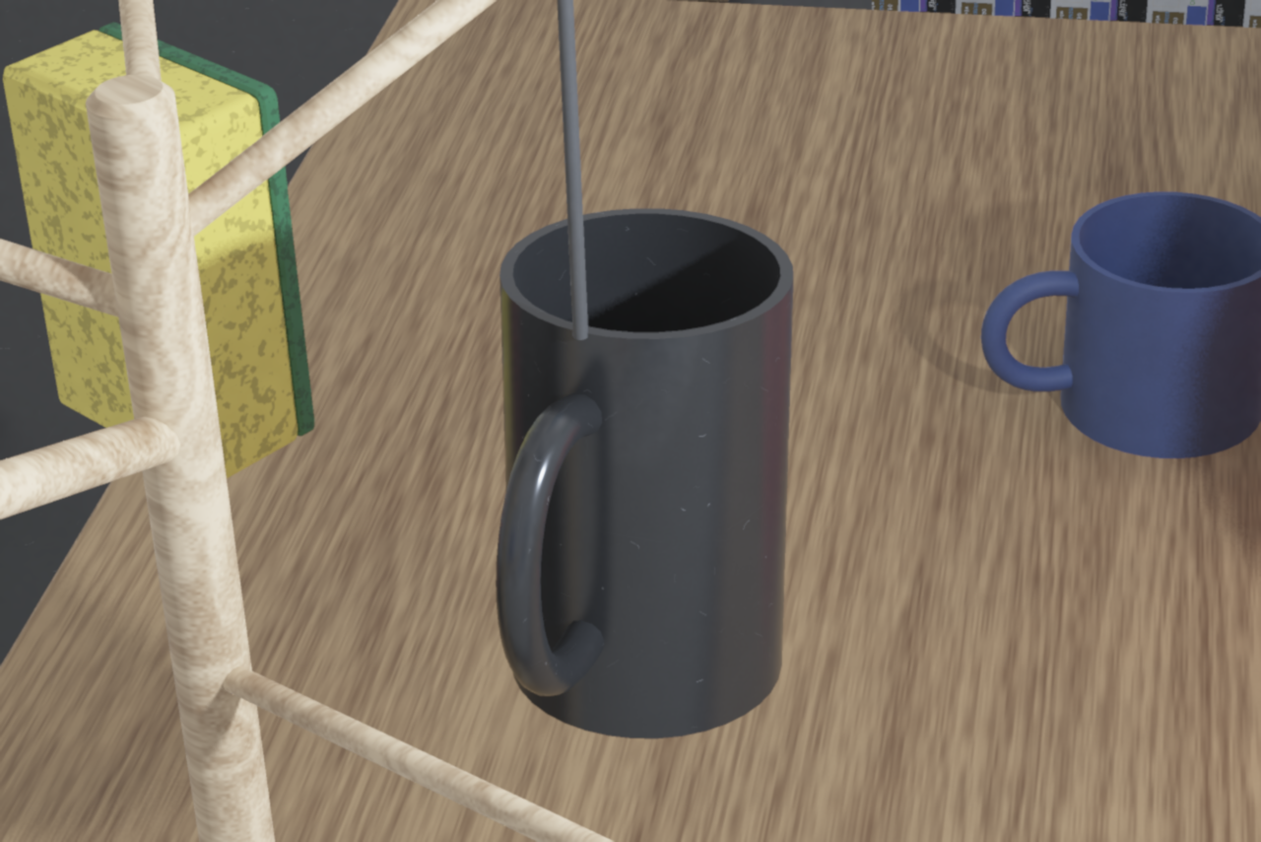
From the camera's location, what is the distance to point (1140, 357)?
3.434 feet

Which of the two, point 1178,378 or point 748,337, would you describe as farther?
point 1178,378

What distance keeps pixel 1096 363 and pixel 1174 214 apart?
0.259 ft

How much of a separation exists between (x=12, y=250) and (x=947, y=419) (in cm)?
61.2

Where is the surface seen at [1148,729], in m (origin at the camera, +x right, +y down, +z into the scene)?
(0.177, 0.106, 0.930)

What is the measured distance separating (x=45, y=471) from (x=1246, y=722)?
53.7cm

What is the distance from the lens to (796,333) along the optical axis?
1156mm

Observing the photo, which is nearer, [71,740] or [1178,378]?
[71,740]

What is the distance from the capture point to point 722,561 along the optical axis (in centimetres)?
62.9

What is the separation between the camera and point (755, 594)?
2.105ft

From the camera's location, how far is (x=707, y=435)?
61.0 cm

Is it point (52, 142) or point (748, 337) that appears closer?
point (748, 337)

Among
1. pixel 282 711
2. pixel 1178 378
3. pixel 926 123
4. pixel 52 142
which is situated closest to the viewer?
pixel 282 711

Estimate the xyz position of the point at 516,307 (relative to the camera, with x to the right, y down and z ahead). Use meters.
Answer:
(-0.026, -0.026, 0.610)

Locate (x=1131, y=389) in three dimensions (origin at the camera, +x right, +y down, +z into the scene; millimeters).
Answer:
(195, -12, 1056)

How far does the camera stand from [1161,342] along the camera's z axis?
3.412ft

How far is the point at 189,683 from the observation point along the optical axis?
0.59 meters

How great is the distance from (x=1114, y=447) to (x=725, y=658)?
465 mm

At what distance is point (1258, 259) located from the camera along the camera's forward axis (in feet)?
3.53

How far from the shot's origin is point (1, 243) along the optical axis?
0.54m

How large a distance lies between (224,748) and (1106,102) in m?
0.83

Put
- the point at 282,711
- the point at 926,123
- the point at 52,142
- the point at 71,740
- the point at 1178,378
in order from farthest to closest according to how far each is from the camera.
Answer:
the point at 926,123 > the point at 1178,378 > the point at 71,740 > the point at 52,142 > the point at 282,711

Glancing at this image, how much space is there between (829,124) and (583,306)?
29.27 inches
